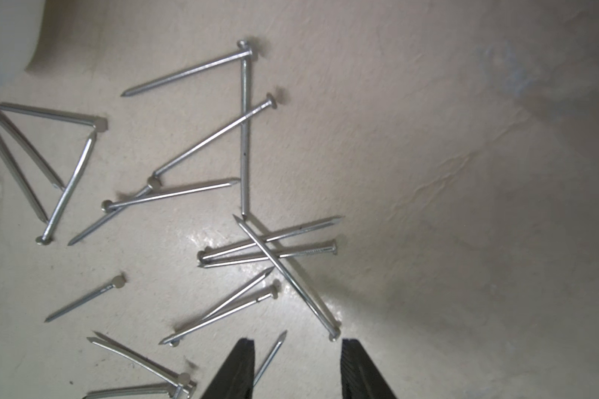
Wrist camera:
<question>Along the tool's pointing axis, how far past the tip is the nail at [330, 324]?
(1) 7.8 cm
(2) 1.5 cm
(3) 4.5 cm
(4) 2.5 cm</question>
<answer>(4) 2.5 cm</answer>
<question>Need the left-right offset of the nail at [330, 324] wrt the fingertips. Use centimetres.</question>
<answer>right: 1.5 cm</answer>
